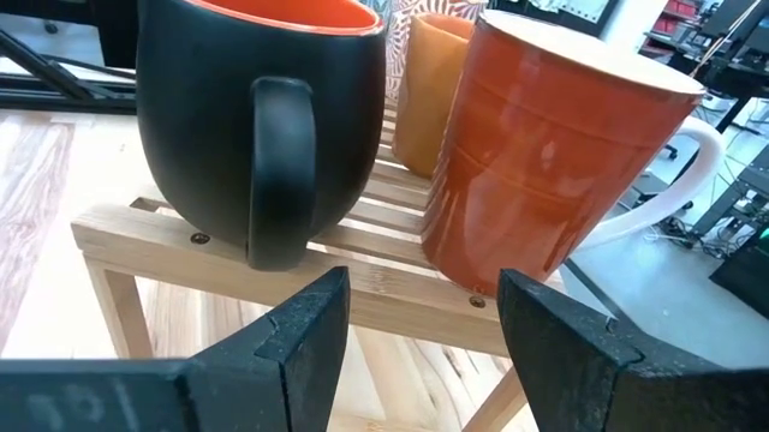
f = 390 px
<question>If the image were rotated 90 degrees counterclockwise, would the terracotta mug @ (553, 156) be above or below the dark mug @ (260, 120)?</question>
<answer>above</answer>
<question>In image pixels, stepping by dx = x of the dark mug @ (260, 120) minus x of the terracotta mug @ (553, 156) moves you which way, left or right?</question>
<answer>left</answer>
